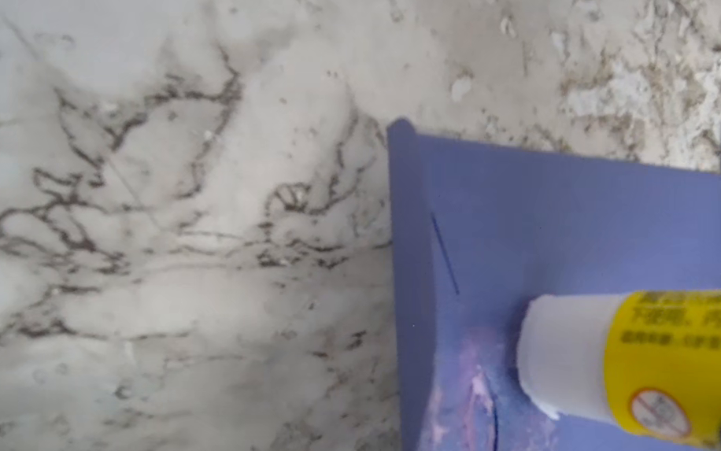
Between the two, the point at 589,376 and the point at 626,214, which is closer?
the point at 589,376

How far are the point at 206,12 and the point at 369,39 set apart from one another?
0.109ft

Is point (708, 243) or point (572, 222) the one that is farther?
point (708, 243)

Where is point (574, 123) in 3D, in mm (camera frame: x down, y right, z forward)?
(-24, 56, 136)

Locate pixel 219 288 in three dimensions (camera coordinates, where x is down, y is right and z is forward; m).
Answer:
(0.012, -0.026, 0.101)

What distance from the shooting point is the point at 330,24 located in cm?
11.8

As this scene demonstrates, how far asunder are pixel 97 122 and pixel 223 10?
1.24 inches

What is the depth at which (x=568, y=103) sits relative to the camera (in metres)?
0.136

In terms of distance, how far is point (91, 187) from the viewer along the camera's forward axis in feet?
0.319

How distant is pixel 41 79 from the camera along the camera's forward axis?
3.86 inches

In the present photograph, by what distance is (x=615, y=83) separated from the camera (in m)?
0.143

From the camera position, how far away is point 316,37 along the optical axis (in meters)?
0.116

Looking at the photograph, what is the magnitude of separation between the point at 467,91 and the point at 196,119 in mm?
61

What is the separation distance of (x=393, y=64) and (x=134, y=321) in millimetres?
73

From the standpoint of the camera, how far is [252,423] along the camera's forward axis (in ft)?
0.325

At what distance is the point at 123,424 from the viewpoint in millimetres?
92

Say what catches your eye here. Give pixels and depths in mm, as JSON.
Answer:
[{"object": "yellow glue stick", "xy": [663, 358], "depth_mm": 73}]

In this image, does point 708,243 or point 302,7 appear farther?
point 708,243
